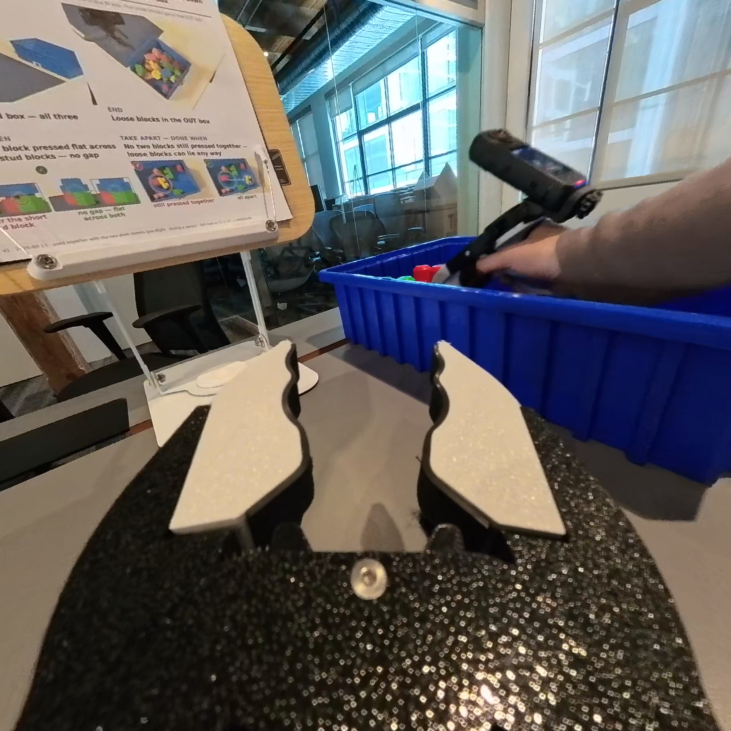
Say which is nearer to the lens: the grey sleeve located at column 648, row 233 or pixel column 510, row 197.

the grey sleeve located at column 648, row 233

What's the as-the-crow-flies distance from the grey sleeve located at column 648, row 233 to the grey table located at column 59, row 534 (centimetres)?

45.4 centimetres

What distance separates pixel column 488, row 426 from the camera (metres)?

0.084 metres

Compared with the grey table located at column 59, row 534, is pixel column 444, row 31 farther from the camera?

yes

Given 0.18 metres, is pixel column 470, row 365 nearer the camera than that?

yes

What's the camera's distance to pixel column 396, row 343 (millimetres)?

349 millimetres

